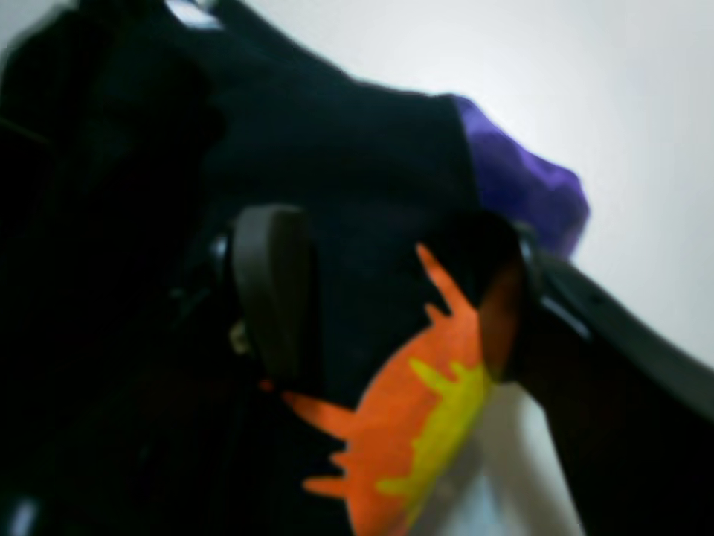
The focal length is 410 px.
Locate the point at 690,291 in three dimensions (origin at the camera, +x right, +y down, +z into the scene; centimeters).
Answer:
(11.6, 0.8, 13.2)

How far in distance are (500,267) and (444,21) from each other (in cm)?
15.5

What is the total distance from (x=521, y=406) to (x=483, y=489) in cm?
3.0

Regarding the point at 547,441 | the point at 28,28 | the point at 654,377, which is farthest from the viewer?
the point at 28,28

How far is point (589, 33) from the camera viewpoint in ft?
0.556

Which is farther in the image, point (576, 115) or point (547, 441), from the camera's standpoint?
point (576, 115)

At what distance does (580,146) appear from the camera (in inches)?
6.16

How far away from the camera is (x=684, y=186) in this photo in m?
0.142

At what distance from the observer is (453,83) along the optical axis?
180 millimetres

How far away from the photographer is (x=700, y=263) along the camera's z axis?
133mm

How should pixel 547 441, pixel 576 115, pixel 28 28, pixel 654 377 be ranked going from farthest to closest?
pixel 28 28 > pixel 576 115 > pixel 547 441 > pixel 654 377

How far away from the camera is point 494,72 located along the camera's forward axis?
176 millimetres

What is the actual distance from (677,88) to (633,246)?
0.071m

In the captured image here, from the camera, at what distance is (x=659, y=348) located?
6.0 cm

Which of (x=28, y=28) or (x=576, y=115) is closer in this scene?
(x=576, y=115)

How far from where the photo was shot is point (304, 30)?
0.212 meters

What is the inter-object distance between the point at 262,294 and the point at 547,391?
59mm

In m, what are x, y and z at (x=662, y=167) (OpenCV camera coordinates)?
(0.116, -0.038, 0.146)

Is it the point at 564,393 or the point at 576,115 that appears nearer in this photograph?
the point at 564,393

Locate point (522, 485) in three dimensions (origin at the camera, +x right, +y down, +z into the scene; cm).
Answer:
(5.5, 7.2, 13.1)

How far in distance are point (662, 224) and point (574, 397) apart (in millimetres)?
108

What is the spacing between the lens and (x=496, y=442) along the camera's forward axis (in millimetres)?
137
